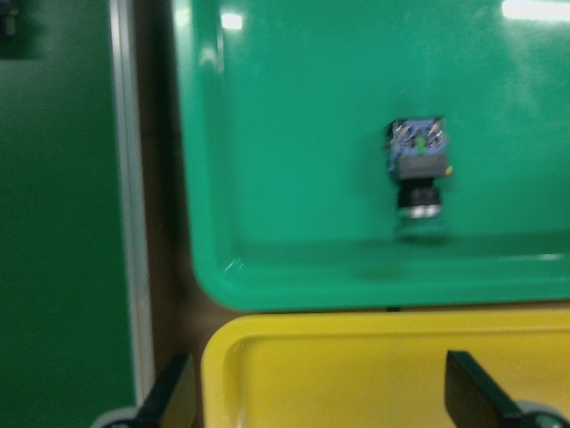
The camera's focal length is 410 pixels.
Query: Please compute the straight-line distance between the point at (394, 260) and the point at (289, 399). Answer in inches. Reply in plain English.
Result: The distance of the point at (394, 260) from the point at (289, 399) is about 5.2 in.
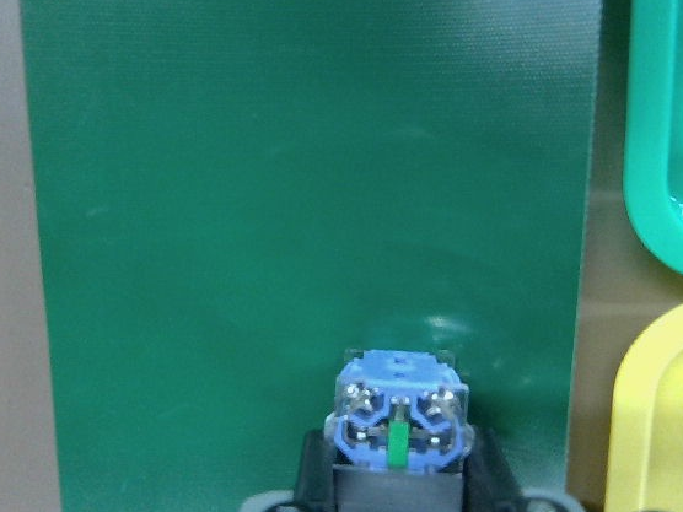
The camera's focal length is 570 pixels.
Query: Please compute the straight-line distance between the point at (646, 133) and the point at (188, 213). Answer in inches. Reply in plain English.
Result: The distance of the point at (646, 133) from the point at (188, 213) is about 5.8 in.
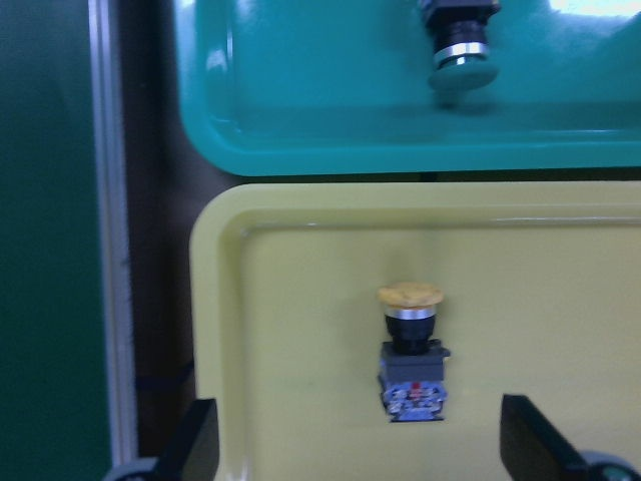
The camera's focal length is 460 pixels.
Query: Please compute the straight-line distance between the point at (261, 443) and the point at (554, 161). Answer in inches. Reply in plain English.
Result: The distance of the point at (261, 443) from the point at (554, 161) is about 9.5 in.
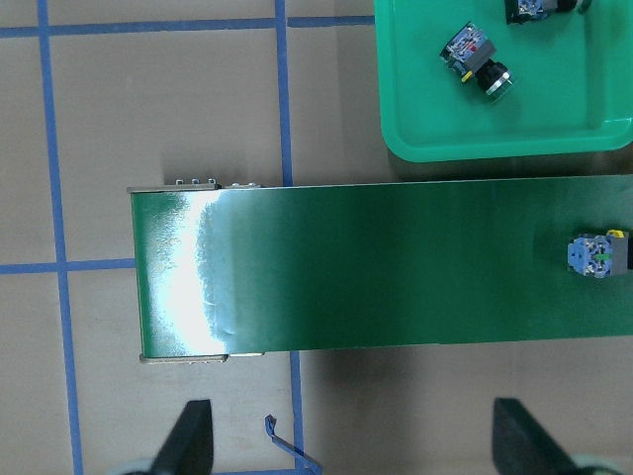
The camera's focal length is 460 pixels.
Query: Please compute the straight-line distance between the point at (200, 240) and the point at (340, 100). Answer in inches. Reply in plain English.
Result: The distance of the point at (200, 240) from the point at (340, 100) is about 8.1 in.
